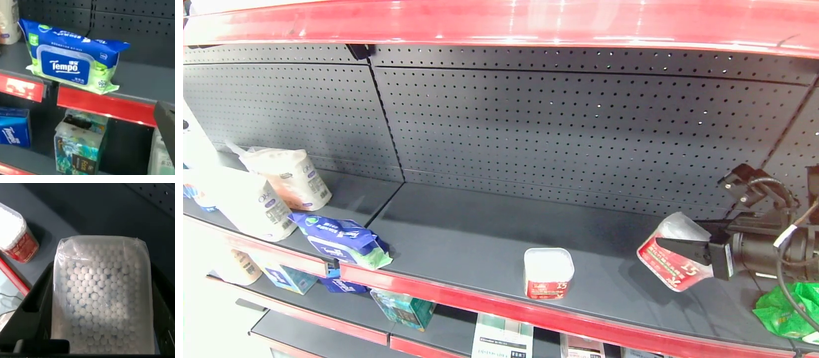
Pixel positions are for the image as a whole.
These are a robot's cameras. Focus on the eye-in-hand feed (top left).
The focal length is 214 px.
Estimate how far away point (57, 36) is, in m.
0.380
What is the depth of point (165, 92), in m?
0.411
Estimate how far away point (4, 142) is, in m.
0.868
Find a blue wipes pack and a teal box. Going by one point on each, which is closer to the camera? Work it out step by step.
Blue wipes pack: at (72, 58), depth ≈ 38.4 cm
Teal box: at (78, 149), depth ≈ 62.2 cm
Depths: 38.4 < 62.2
Closer: blue wipes pack
